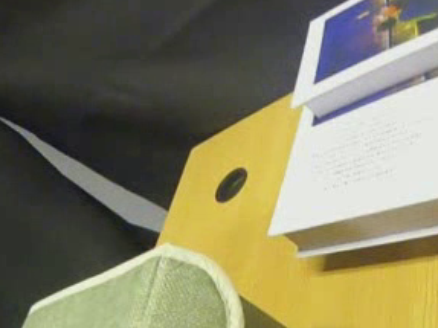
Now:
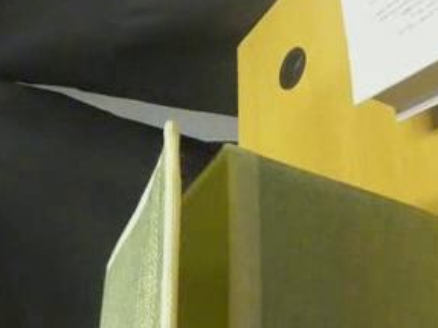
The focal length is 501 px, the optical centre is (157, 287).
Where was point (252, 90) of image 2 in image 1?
[190, 193]
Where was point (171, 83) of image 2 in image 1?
[119, 159]
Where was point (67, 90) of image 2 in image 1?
[26, 133]
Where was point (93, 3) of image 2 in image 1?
[90, 67]
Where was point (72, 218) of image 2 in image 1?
out of view
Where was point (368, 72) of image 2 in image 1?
[287, 213]
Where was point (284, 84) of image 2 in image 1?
[219, 197]
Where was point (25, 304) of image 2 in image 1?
out of view
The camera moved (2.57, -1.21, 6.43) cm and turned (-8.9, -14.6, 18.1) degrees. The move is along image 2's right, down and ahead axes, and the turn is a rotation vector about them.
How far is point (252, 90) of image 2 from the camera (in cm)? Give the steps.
Match in image 1: (190, 193)
Lens distortion: too large to triangulate
Depth by eye ≈ 62.7 cm
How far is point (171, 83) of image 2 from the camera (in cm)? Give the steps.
Match in image 1: (119, 159)
Lens distortion: too large to triangulate
Depth by eye ≈ 88.5 cm
